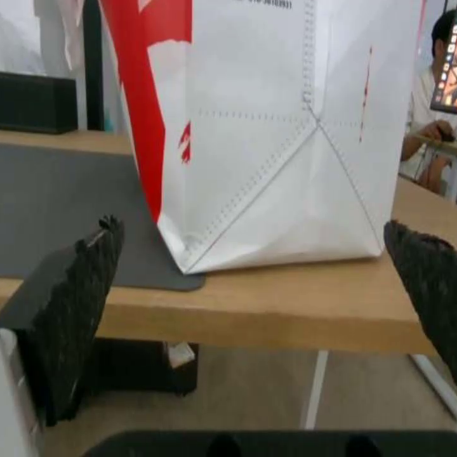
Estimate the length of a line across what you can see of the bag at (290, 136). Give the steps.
Real span ≈ 22.8 cm
Opposite edges: (129, 136), (402, 136)
Span in pixels = 402 - 129 = 273 px
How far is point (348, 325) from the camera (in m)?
0.205
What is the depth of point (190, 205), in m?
0.226
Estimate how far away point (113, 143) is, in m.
0.693
